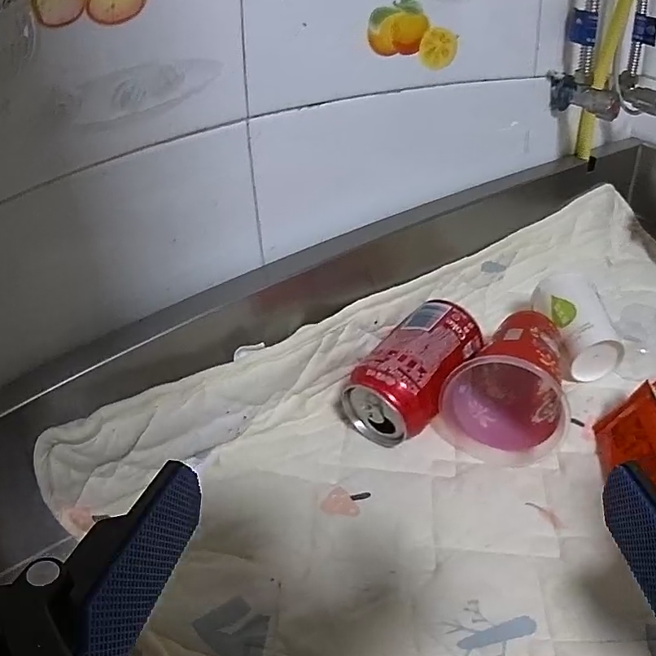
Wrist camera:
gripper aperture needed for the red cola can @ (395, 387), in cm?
5.8

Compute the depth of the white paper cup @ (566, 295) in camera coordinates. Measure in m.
0.429

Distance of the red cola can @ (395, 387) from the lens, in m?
0.334

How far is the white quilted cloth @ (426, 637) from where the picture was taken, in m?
0.248

